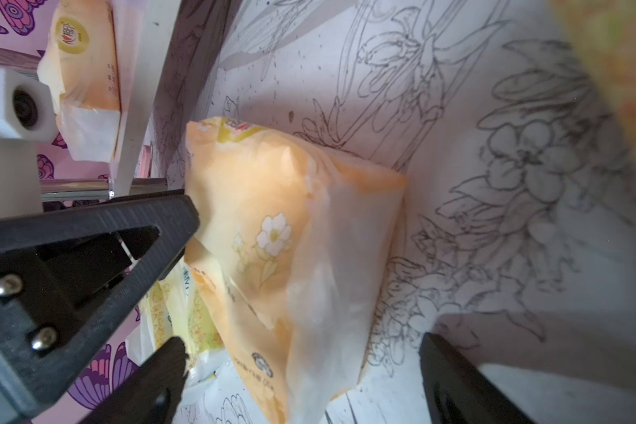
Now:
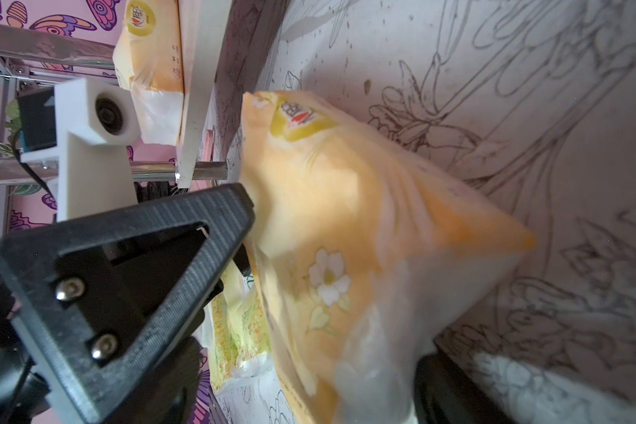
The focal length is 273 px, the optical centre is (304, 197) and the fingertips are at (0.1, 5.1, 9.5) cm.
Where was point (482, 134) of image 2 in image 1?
[366, 157]
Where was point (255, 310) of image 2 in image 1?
[194, 313]
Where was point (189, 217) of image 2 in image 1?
[142, 221]
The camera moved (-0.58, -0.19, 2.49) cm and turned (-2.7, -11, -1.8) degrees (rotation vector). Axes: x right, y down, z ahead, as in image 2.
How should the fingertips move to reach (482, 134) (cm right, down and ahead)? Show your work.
Same point in image 1: (366, 157)
Lens distortion: small
Corrected for the turn = (366, 157) rotated by (2.7, 11, 1.8) degrees = (427, 144)
Disparity in x = 427 - 482 = -55 px
Pixels from centre = 427 - 304 = 123 px
Depth = (focal length * move right - pixels from centre * move ahead) / disparity = (273 * (-0.58) - 123 * 2.49) / (-55) = (-158.34 - 306.27) / (-55) = -464.61 / (-55) = 8.4 cm
Right of the camera = (x - centre x) * depth / focal length = (482 - 304) * 8.4 / 273 = 5.5 cm
Down from the camera = (y - centre y) * depth / focal length = (134 - 197) * 8.4 / 273 = -1.9 cm
Offset = (right, down, depth) - fingertips = (5.5, -1.9, 8.4) - (0.1, 5.1, 9.5) = (5.4, -7.0, -1.1) cm
Between the fingers? no
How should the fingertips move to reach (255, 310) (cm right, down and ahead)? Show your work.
Same point in image 1: (194, 313)
Lens distortion: small, but non-square pixels can throw off triangulation
Depth ~ 18.2 cm
Right of the camera ~ -3.3 cm
Down from the camera ~ 7.0 cm
Offset = (right, down, depth) - fingertips = (-3.3, 7.0, 18.2) - (0.1, 5.1, 9.5) = (-3.4, 1.9, 8.7) cm
Between the fingers? no
